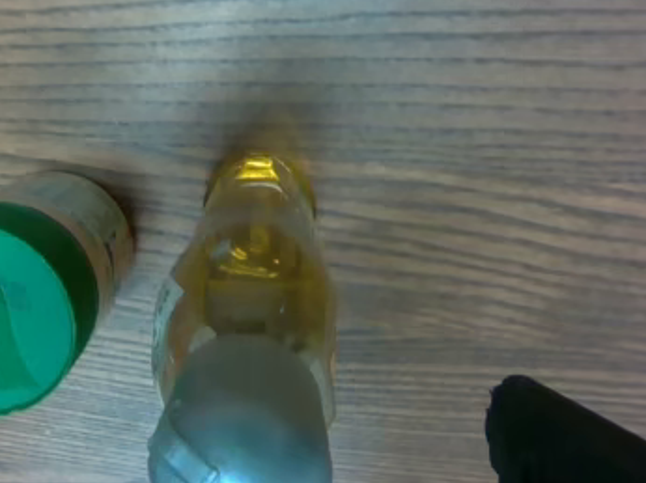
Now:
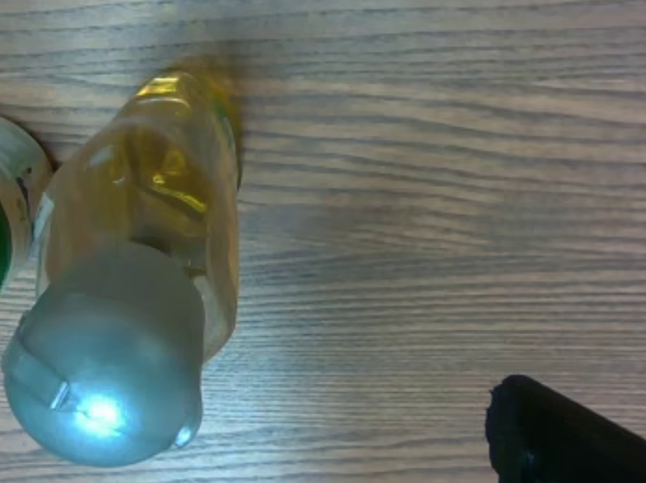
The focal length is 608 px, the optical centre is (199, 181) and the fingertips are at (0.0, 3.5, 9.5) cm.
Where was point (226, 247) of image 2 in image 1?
[328, 336]
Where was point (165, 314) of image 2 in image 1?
[295, 409]
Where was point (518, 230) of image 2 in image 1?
[583, 326]
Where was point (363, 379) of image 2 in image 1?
[417, 463]
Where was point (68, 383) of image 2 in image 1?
[218, 472]
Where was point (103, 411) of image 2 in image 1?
out of view
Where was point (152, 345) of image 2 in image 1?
[286, 439]
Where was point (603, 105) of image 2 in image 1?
out of view
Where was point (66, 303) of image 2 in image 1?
[209, 394]
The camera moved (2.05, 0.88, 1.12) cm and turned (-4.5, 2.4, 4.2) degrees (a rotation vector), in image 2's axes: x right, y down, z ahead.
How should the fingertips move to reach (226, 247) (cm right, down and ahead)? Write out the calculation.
Same point in image 1: (328, 336)
Lens distortion: small
Without the rotation = (328, 336) rotated by (4.5, -2.4, -4.2) degrees = (309, 276)
Disparity in x = 309 - 226 = 83 px
Pixels from centre = 309 - 199 = 110 px
Depth = (focal length × move right - pixels from centre × move ahead) / disparity = (608 × 2.05 - 110 × 1.12) / 83 = (1246.4 - 123.2) / 83 = 1123.2 / 83 = 13.5 cm
Right of the camera = (x - centre x) × depth / focal length = (226 - 199) × 13.5 / 608 = 0.6 cm
Down from the camera = (y - centre y) × depth / focal length = (247 - 181) × 13.5 / 608 = 1.5 cm
Offset = (right, down, depth) - fingertips = (0.6, 1.5, 13.5) - (0.0, 3.5, 9.5) = (0.6, -2.0, 4.0) cm
Would closing now pinch that exact spot? no
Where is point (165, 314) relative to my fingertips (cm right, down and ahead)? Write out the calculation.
Same point in image 1: (295, 409)
Lens distortion: small
Without the rotation = (295, 409) rotated by (4.5, -2.4, -4.2) degrees = (281, 348)
Disparity in x = 281 - 165 = 116 px
Pixels from centre = 281 - 199 = 82 px
Depth = (focal length × move right - pixels from centre × move ahead) / disparity = (608 × 2.05 - 82 × 1.12) / 116 = (1246.4 - 91.84) / 116 = 1154.56 / 116 = 10.0 cm
Right of the camera = (x - centre x) × depth / focal length = (165 - 199) × 10.0 / 608 = -0.6 cm
Down from the camera = (y - centre y) × depth / focal length = (314 - 181) × 10.0 / 608 = 2.2 cm
Offset = (right, down, depth) - fingertips = (-0.6, 2.2, 10.0) - (0.0, 3.5, 9.5) = (-0.6, -1.3, 0.5) cm
Would closing now pinch that exact spot? maybe
